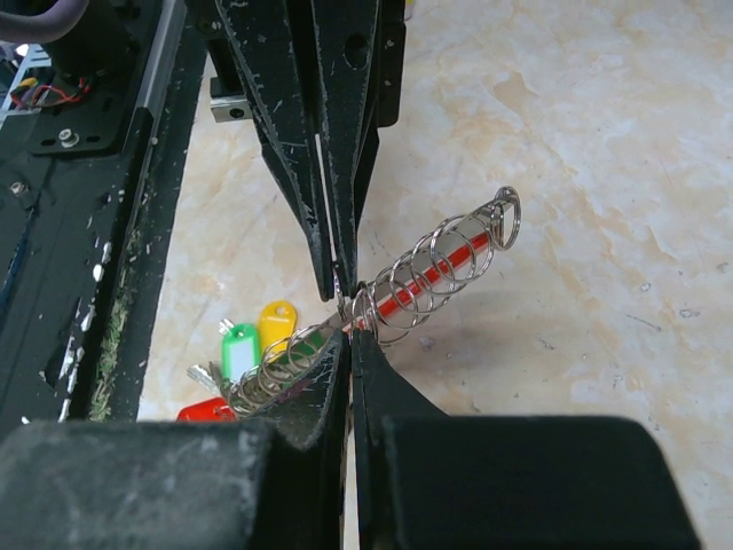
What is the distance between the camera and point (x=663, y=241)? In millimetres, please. 265 mm
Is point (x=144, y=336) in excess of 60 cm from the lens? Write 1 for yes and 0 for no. 0
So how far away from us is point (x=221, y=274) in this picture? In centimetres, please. 28.4 cm
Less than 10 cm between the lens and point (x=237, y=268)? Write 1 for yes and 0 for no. 0
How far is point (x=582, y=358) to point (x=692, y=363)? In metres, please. 0.056 m
